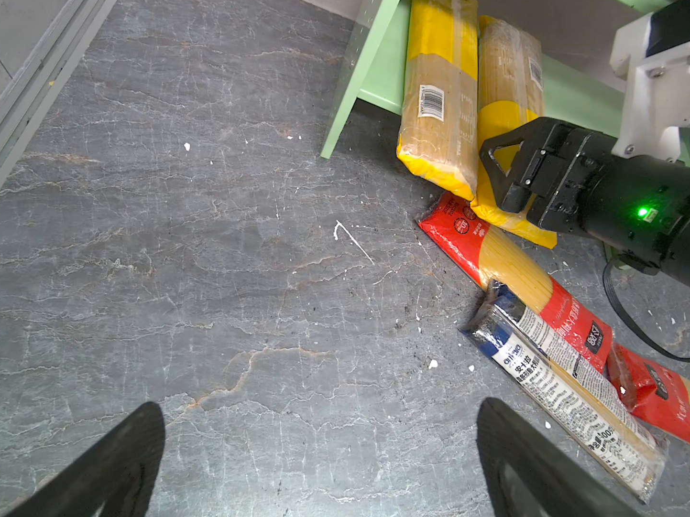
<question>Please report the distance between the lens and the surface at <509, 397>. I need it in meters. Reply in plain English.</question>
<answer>The camera sees the surface at <509, 397> at a depth of 0.414 m.</answer>
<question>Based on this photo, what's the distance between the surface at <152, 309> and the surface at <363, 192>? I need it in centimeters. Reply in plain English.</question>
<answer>The segment joining the surface at <152, 309> and the surface at <363, 192> has a length of 28.2 cm.</answer>
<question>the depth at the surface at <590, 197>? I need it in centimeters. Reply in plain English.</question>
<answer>The distance between the lens and the surface at <590, 197> is 23.2 cm.</answer>
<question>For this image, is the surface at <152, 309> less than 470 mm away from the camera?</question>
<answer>yep</answer>
